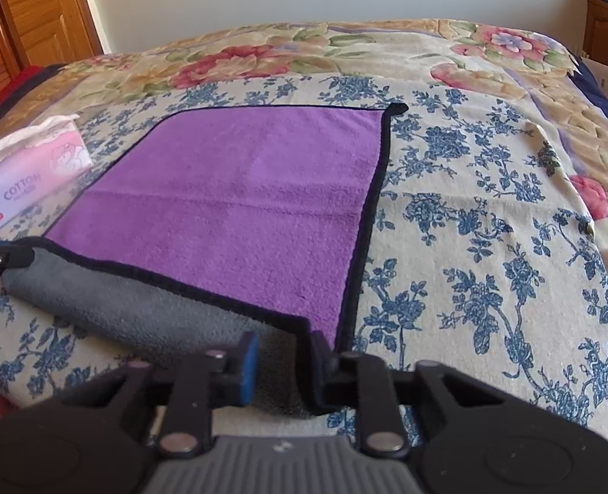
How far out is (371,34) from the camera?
0.659 metres

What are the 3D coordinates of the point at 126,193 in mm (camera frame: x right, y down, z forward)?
(-163, -51, 293)

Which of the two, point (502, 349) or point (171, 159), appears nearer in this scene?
point (502, 349)

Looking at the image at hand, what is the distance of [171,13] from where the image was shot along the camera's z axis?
4.556ft

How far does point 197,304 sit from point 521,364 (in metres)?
0.184

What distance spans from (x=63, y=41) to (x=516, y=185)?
198.6cm

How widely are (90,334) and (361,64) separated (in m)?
0.569

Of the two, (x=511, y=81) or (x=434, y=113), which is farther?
(x=511, y=81)

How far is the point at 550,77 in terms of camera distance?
0.512 m

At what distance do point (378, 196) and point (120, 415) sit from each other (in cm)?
22.1

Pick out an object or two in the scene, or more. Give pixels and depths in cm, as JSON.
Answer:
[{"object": "floral bedspread", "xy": [495, 231], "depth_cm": 22.4}]

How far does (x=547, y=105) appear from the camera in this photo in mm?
419

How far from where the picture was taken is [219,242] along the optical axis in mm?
235

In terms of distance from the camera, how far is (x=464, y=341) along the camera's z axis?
0.562 ft

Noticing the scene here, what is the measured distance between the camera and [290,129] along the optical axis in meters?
0.346

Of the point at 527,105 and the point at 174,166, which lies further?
the point at 527,105

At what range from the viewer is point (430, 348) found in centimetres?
17.1

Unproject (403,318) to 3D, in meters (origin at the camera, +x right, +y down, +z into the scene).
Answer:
(0.055, 0.039, 0.186)
